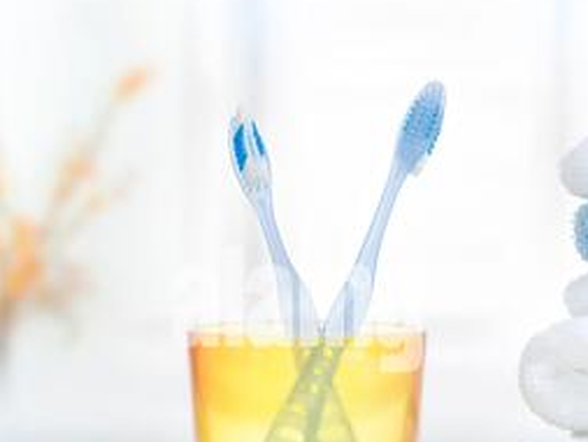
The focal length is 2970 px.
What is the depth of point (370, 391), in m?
1.062
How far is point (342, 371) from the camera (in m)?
1.058
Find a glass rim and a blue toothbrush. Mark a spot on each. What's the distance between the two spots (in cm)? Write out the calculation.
Glass rim: at (282, 331), depth: about 107.9 cm
Blue toothbrush: at (326, 364), depth: about 105.8 cm
Offset in the image plane: about 2.0 cm
Depth offset = 107.9 - 105.8 = 2.1 cm
Distance = sqrt(offset in the image plane^2 + depth offset^2) = sqrt(2.0^2 + 2.1^2) = 2.9 cm
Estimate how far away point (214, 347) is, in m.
1.074
